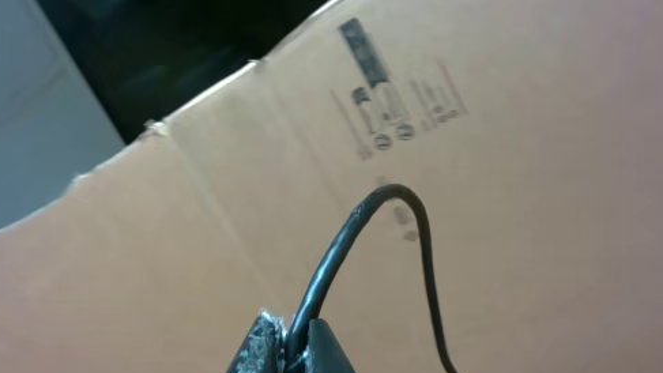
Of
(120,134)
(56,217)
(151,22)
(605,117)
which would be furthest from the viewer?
(120,134)

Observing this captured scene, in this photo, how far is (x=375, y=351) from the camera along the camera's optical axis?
1.693 feet

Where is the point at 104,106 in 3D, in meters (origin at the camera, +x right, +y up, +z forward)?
(-0.943, 0.331, 1.764)

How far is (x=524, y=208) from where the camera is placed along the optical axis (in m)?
0.420

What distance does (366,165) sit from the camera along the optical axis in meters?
0.443

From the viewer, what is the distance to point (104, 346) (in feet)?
2.027

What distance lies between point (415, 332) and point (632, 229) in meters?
0.230

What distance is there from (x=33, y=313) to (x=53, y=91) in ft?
5.039

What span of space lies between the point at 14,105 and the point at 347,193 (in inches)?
81.61

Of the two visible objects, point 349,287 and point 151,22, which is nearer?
point 349,287

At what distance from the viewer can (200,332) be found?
1.858 ft

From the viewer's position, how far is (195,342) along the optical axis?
573 mm

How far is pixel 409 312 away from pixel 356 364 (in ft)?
0.331

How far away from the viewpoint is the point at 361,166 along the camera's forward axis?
0.445 m

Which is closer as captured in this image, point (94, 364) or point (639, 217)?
point (639, 217)

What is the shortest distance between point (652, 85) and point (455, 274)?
23.4 cm

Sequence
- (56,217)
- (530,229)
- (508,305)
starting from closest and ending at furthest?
(530,229)
(508,305)
(56,217)

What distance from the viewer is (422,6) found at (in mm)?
381

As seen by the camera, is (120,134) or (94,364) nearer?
(94,364)

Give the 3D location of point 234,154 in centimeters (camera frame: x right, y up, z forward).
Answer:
(-10.4, 3.5, 47.1)

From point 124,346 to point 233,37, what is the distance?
3.972 ft

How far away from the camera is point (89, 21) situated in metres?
1.659

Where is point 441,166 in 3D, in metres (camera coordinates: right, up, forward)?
(0.103, 0.019, 0.424)
